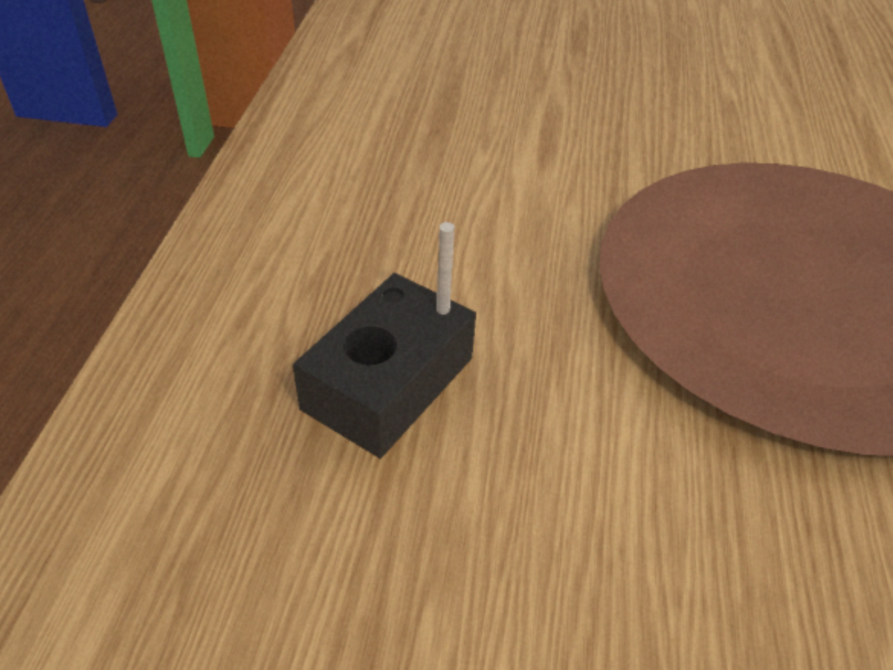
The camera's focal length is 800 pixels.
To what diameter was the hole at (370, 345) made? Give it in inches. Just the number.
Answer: 1
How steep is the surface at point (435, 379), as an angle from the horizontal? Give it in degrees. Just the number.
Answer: 90
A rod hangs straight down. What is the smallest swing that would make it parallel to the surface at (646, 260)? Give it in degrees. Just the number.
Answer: 81
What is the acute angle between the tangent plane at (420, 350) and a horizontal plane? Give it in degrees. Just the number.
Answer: 0
